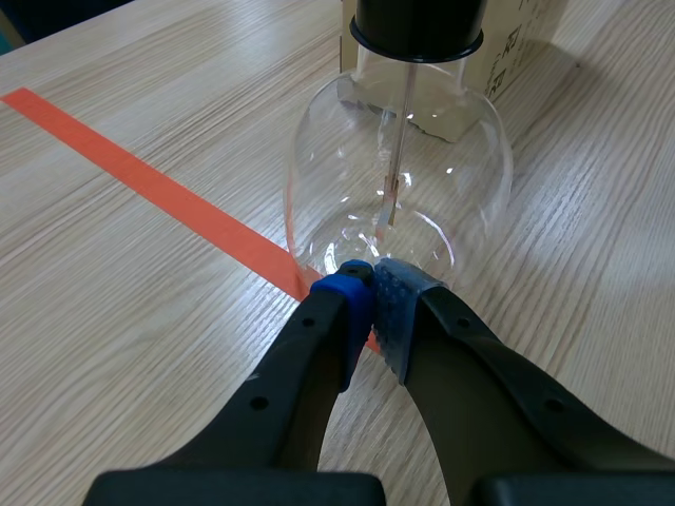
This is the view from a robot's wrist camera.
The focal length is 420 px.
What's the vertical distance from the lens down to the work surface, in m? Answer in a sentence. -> The camera is 0.174 m above the work surface.
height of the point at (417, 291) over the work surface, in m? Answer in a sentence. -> Measured up from the work surface, the point at (417, 291) is at 0.076 m.
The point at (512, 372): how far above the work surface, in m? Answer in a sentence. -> Relative to the work surface, the height of the point at (512, 372) is 0.093 m.
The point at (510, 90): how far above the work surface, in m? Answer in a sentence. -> The point at (510, 90) is 0.000 m above the work surface.
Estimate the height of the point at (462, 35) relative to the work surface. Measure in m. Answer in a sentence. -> Measured up from the work surface, the point at (462, 35) is at 0.119 m.
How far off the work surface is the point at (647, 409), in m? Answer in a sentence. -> Relative to the work surface, the height of the point at (647, 409) is 0.000 m.
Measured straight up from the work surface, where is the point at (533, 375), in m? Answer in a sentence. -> Measured up from the work surface, the point at (533, 375) is at 0.093 m.
